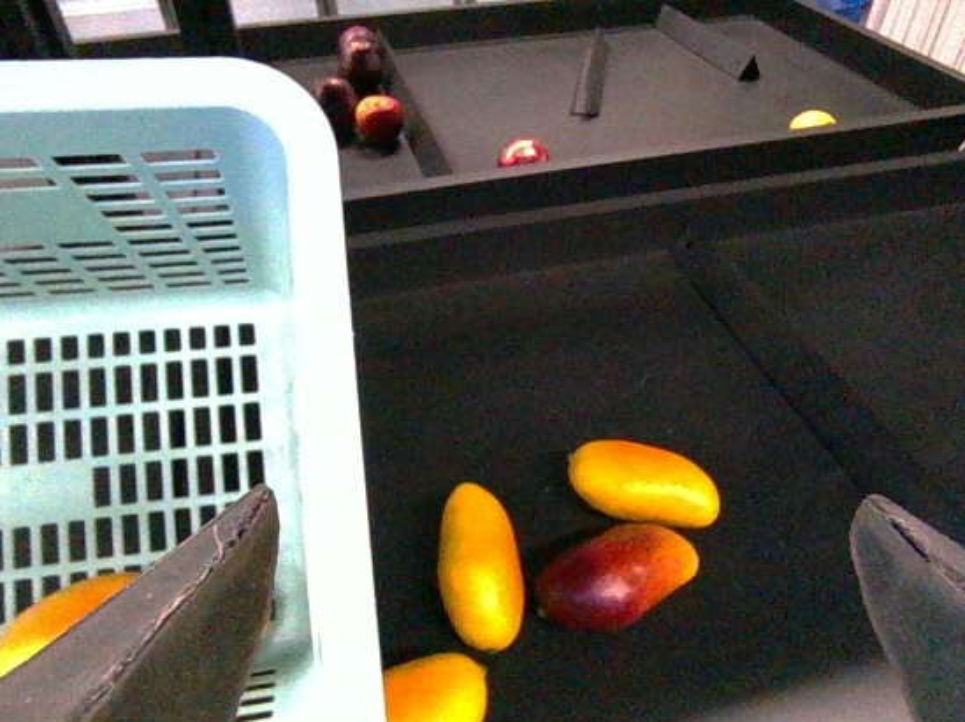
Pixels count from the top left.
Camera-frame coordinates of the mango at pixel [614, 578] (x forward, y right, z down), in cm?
(48.9, 7.5, 15.3)
